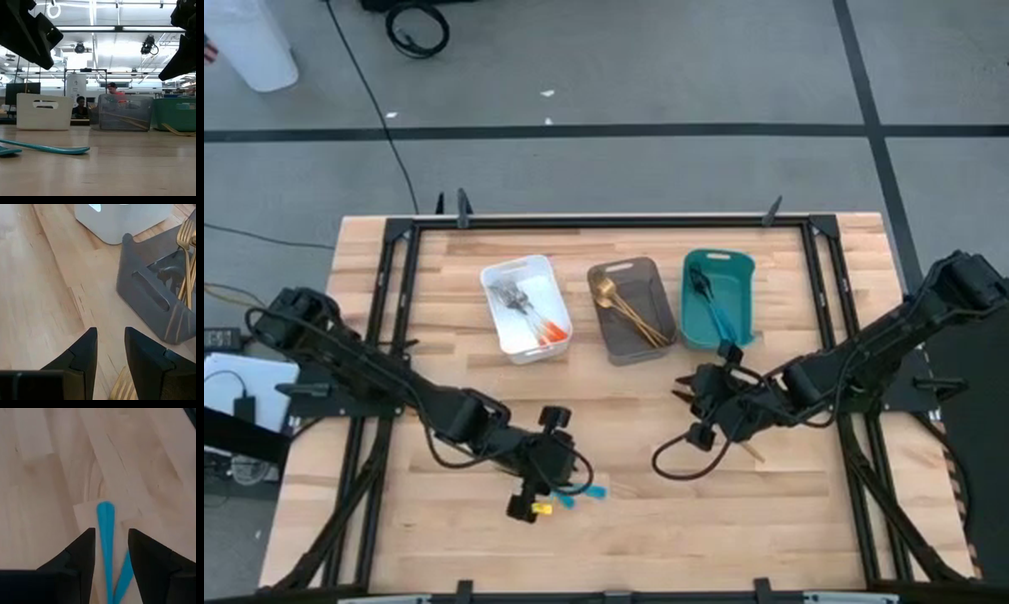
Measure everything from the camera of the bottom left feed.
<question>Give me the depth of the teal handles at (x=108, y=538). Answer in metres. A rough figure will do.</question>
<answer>0.19</answer>
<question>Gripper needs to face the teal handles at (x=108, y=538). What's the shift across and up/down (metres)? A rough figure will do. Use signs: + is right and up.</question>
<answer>[+0.00, -0.04]</answer>
